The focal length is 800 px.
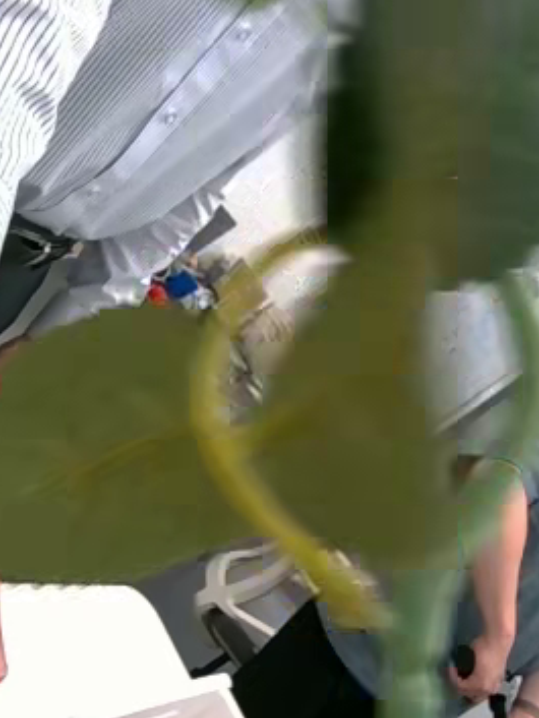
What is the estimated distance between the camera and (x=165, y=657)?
95.2 cm

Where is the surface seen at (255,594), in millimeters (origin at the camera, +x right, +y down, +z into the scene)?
(-35, 590, 1946)

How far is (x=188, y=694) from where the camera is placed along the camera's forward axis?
0.689m

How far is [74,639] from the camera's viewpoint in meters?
0.812

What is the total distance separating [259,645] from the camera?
1882mm

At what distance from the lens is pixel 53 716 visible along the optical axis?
70.5 centimetres

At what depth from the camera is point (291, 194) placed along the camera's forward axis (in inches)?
120.80

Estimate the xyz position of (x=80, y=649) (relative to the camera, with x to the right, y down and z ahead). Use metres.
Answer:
(-0.198, 0.304, 0.811)

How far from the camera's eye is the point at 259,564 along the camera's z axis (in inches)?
86.26

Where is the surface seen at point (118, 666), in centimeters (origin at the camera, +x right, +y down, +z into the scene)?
(-16.6, 33.9, 85.4)

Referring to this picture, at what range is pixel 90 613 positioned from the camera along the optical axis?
0.875 meters

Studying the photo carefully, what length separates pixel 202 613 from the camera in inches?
77.18
